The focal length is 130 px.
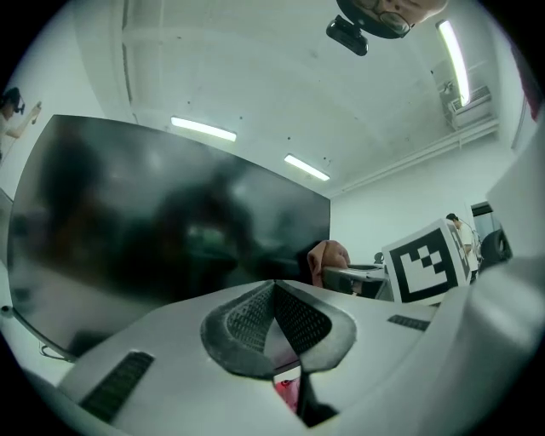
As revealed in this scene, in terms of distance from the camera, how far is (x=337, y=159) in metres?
2.879

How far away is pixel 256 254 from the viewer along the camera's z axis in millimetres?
199

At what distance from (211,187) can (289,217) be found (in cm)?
13.5

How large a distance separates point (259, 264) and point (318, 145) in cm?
310.9

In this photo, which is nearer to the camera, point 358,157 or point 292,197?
point 292,197

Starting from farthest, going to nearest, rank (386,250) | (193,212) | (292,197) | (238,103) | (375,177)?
(375,177), (238,103), (292,197), (193,212), (386,250)

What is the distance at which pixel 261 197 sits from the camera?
0.667 feet

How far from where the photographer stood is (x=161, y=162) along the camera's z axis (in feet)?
0.430

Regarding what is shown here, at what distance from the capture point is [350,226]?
9.798 ft

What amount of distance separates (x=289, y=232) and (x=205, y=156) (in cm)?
18.3

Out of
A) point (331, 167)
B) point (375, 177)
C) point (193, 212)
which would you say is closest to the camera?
point (193, 212)

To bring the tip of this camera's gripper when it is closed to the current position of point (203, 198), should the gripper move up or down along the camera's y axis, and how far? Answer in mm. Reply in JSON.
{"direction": "up", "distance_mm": 79}

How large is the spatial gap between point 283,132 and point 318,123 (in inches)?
28.68

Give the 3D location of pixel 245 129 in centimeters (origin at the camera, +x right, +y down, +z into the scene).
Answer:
(-58.5, -180.0, 233.0)

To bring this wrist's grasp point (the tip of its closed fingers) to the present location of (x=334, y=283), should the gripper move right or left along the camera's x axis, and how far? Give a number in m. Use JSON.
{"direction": "right", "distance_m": 0.080}

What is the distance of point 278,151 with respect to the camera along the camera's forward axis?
2826mm

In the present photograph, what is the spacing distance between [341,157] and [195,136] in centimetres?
346.7

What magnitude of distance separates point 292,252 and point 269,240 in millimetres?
52

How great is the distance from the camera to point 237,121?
2152mm

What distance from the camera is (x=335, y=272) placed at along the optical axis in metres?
0.171

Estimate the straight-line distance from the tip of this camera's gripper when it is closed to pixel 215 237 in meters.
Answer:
0.115

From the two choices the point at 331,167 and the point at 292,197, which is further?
the point at 331,167

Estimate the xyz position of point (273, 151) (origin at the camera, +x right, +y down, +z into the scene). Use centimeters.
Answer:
(-0.4, -154.6, 282.8)

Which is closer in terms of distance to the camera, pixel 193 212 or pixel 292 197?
pixel 193 212

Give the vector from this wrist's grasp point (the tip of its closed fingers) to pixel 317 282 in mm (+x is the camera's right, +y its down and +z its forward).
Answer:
(64, 56, 84)

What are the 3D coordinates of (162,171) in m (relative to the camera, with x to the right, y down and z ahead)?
(-0.148, -0.060, 0.134)

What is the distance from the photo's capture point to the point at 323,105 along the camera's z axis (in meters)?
1.731
